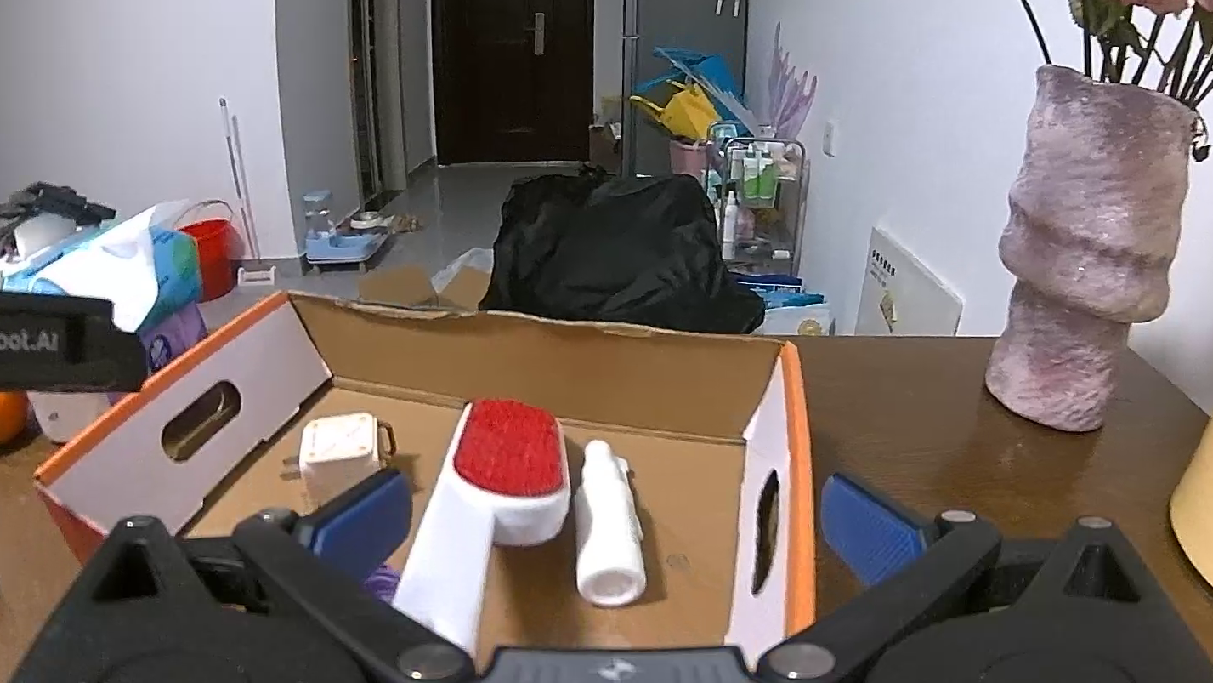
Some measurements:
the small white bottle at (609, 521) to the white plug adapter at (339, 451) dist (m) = 0.140
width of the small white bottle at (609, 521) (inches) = 1.1
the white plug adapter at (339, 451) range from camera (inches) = 11.4
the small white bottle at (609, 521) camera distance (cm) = 26.4
